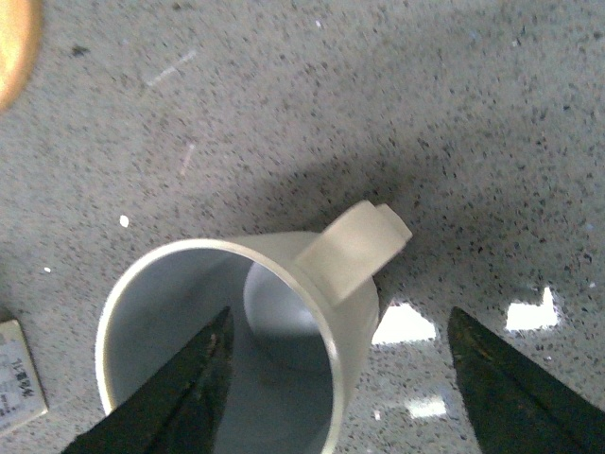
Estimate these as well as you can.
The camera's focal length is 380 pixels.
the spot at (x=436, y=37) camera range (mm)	171
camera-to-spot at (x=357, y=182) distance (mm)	186
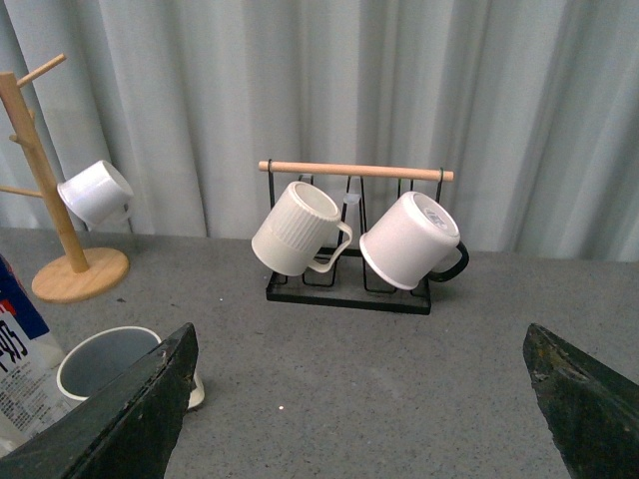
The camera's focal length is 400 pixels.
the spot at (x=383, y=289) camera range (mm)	569
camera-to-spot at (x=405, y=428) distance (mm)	386
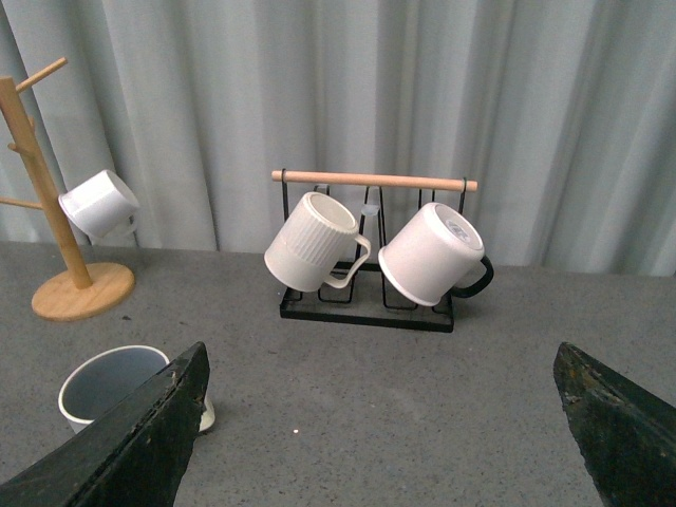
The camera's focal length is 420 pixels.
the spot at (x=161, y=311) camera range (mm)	573
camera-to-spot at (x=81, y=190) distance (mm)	530
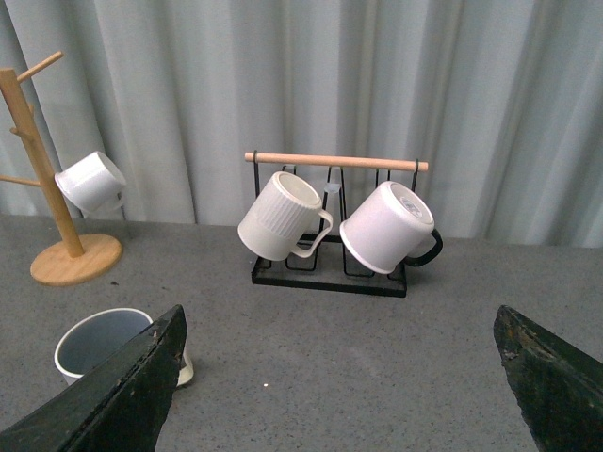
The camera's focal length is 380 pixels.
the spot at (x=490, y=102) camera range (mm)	564
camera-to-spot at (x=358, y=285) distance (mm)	535
